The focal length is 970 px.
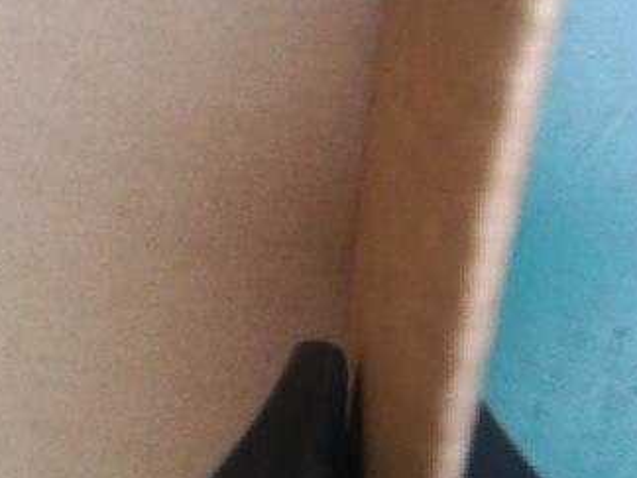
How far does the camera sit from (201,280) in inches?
6.88

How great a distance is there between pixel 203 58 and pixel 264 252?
0.036 metres

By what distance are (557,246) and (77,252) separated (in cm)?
8.5

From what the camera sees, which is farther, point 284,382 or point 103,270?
point 103,270

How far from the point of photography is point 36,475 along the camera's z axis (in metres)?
0.187

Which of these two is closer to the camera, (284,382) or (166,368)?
(284,382)

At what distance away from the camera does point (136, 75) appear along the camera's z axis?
0.166 m

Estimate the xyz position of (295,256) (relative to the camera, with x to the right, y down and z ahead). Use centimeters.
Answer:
(-0.4, 0.3, 17.2)

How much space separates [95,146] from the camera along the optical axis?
0.558ft

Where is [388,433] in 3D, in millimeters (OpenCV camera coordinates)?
(7, 20, 100)

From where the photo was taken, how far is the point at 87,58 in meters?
0.166

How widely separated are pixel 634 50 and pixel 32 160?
0.106 meters

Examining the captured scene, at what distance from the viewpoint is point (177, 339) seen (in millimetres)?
178

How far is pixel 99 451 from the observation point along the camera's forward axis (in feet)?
0.605

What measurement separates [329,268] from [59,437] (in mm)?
59

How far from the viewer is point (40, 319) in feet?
0.587

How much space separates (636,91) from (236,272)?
0.076m

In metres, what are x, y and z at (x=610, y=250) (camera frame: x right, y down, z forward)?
(0.052, 0.002, 0.171)

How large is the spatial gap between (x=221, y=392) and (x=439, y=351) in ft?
0.332

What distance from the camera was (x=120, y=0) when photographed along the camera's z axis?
16.3cm
